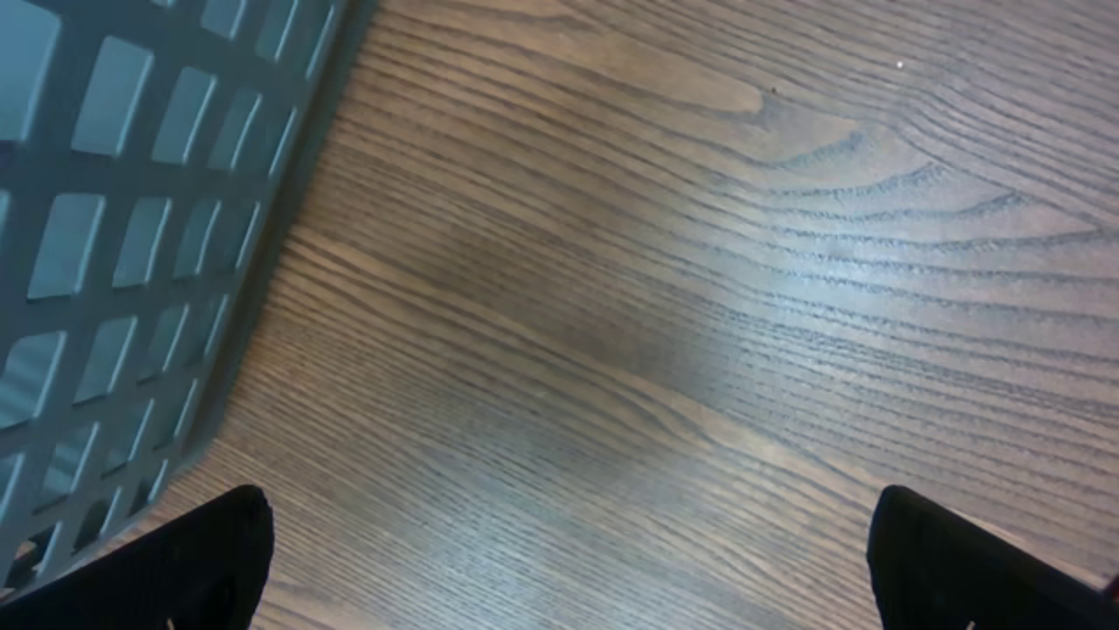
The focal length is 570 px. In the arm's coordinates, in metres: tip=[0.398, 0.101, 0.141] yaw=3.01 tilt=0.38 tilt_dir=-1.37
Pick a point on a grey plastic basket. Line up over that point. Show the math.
Grey plastic basket: pixel (168, 95)
Going straight down, the gripper lands at: (605, 362)
Offset right in the picture ≈ -0.107 m
Offset up in the picture ≈ 0.084 m
Picture right, in the arm's axes = (cos(yaw), sin(yaw)) = (cos(3.01), sin(3.01)) = (-0.991, 0.131)
Picture up, in the arm's axes = (-sin(yaw), cos(yaw)) = (-0.131, -0.991)
Move = offset right * picture right + offset up * picture up = -0.107 * (-0.991, 0.131) + 0.084 * (-0.131, -0.991) = (0.095, -0.097) m
New position = tip + move = (0.398, 0.101) + (0.095, -0.097) = (0.493, 0.004) m
Distance to move = sqrt(0.095^2 + (-0.097)^2) = 0.136 m
Lined up before the move (within 0.02 m)? 0.136 >= 0.02, so no
